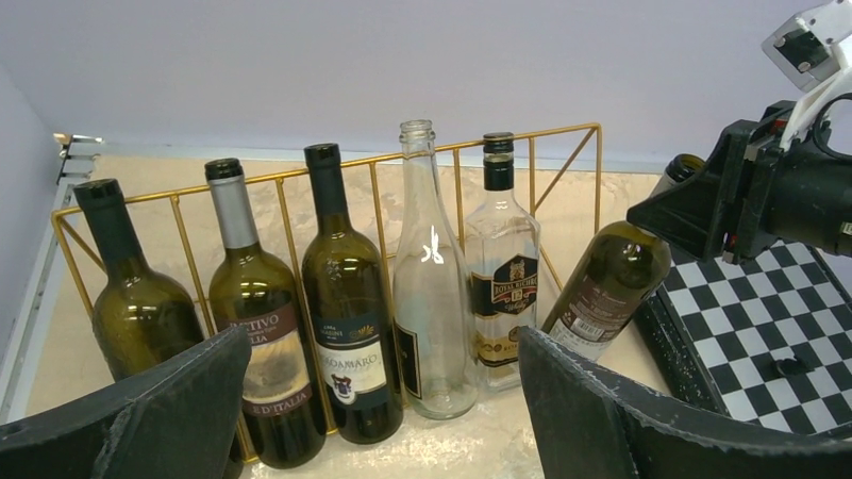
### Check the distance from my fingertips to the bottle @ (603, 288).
Measured at the fingertips, my distance to the bottle @ (603, 288) is 13.6 inches.

